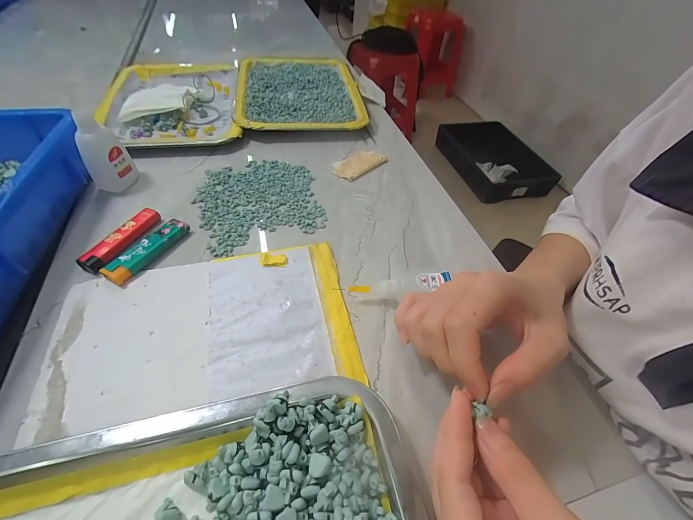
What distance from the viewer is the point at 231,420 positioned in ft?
0.637

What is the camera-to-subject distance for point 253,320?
0.251 metres

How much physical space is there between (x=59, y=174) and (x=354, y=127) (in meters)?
0.339

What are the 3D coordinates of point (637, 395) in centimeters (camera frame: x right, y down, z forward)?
(18.2, 8.5, 19.9)

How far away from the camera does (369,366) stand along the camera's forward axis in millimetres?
238

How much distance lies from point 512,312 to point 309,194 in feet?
0.826

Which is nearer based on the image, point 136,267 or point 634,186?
point 634,186

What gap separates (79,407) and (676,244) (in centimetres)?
38.8

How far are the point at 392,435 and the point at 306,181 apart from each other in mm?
285

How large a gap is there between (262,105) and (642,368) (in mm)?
518

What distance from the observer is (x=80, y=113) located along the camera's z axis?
303 mm

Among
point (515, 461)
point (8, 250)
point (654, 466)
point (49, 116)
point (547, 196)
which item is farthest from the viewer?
point (547, 196)

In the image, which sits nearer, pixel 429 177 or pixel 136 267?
pixel 136 267

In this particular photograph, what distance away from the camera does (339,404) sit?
0.676 ft

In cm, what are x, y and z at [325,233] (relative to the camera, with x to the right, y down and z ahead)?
(-2.2, -2.7, 32.8)

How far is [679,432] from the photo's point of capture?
6.94 inches

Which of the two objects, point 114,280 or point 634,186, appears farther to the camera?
point 114,280

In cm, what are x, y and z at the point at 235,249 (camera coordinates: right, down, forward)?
(-10.6, -1.0, 30.4)

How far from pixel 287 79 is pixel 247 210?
1.191 ft

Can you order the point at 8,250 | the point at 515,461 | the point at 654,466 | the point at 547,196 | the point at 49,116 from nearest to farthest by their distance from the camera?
the point at 515,461 < the point at 654,466 < the point at 8,250 < the point at 49,116 < the point at 547,196

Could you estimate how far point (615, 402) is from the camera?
208 mm

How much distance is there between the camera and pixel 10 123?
32.7cm

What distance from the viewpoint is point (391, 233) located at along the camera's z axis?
0.334 m
